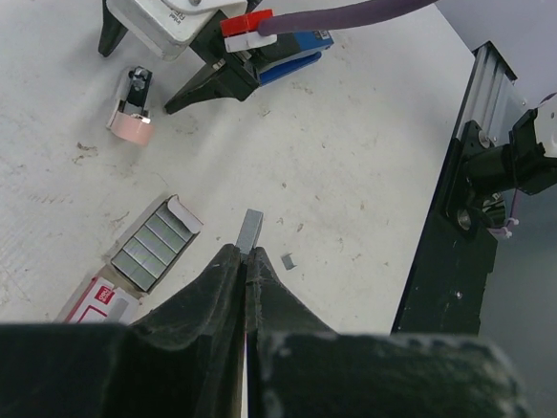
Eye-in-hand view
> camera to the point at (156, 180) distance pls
33.6 cm
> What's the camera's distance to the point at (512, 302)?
61.2 cm
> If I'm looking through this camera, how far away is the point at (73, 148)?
30.3 cm
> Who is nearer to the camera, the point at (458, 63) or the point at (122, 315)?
the point at (122, 315)
